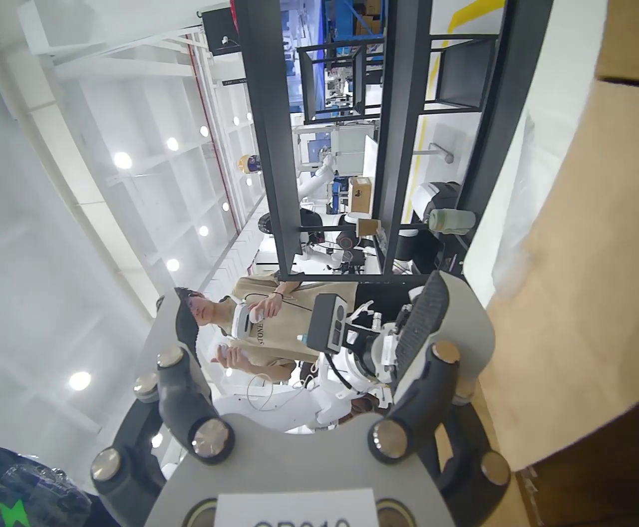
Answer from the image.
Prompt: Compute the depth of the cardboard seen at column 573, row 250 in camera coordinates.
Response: Approximately 12.3 centimeters

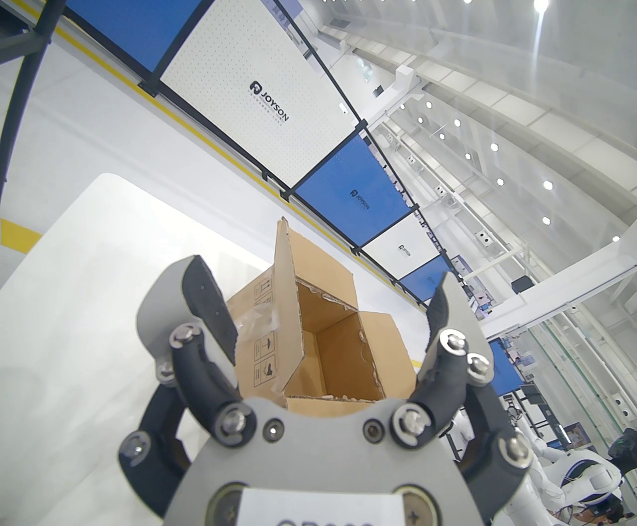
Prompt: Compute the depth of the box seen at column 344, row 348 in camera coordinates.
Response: Approximately 61.6 centimeters

